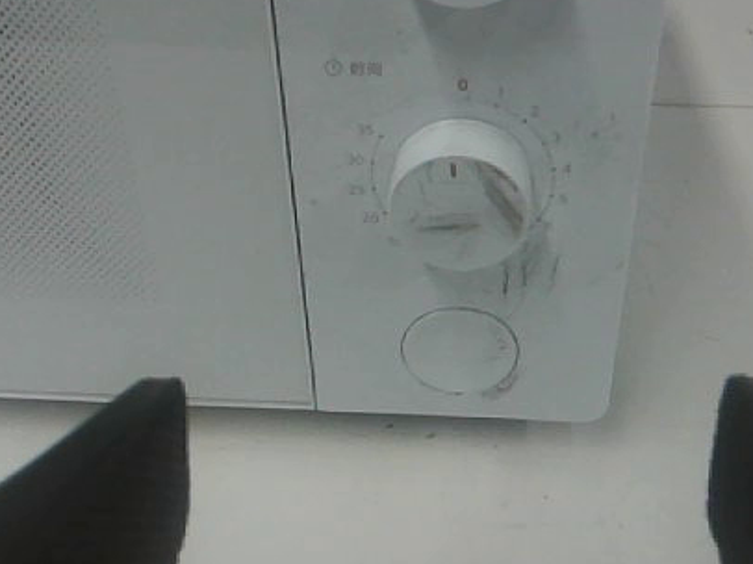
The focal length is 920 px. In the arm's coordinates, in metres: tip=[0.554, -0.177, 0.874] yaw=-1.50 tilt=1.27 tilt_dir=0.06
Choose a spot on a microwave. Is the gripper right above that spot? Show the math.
Microwave: at (256, 91)
Spot straight below the gripper: below the picture
Gap right in the picture: about -0.047 m
Gap up in the picture: about 0.129 m
Picture right, in the arm's axes = (cos(yaw), sin(yaw)) = (cos(-1.50), sin(-1.50)) = (0.071, -0.997)
Picture up, in the arm's axes = (-sin(yaw), cos(yaw)) = (0.997, 0.071)
Move = gap right * picture right + gap up * picture up = -0.047 * (0.071, -0.997) + 0.129 * (0.997, 0.071) = (0.125, 0.056) m
New position = tip + move = (0.554, -0.177) + (0.125, 0.056) = (0.679, -0.121) m
Distance to move = sqrt(0.125^2 + 0.056^2) = 0.137 m
Lined up (within 0.02 m)? 0.137 >= 0.02, so no
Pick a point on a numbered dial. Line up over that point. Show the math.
Numbered dial: at (462, 197)
Spot straight below the gripper: below the picture
Gap right in the picture: about 0.007 m
Gap up in the picture: about 0.106 m
Picture right, in the arm's axes = (cos(yaw), sin(yaw)) = (cos(-1.50), sin(-1.50)) = (0.071, -0.997)
Picture up, in the arm's axes = (-sin(yaw), cos(yaw)) = (0.997, 0.071)
Move = gap right * picture right + gap up * picture up = 0.007 * (0.071, -0.997) + 0.106 * (0.997, 0.071) = (0.106, 0.001) m
New position = tip + move = (0.554, -0.177) + (0.106, 0.001) = (0.660, -0.176) m
Distance to move = sqrt(0.106^2 + 0.001^2) = 0.106 m
Lined up before the move (within 0.02 m)? 0.106 >= 0.02, so no
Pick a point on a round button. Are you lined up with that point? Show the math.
Round button: at (459, 349)
Spot straight below the gripper: below the picture
Gap right in the picture: about 0.008 m
Gap up in the picture: about 0.118 m
Picture right, in the arm's axes = (cos(yaw), sin(yaw)) = (cos(-1.50), sin(-1.50)) = (0.071, -0.997)
Picture up, in the arm's axes = (-sin(yaw), cos(yaw)) = (0.997, 0.071)
Move = gap right * picture right + gap up * picture up = 0.008 * (0.071, -0.997) + 0.118 * (0.997, 0.071) = (0.118, 0.000) m
New position = tip + move = (0.554, -0.177) + (0.118, 0.000) = (0.672, -0.177) m
Distance to move = sqrt(0.118^2 + 0.000^2) = 0.118 m
Lined up (within 0.02 m)? 0.118 >= 0.02, so no
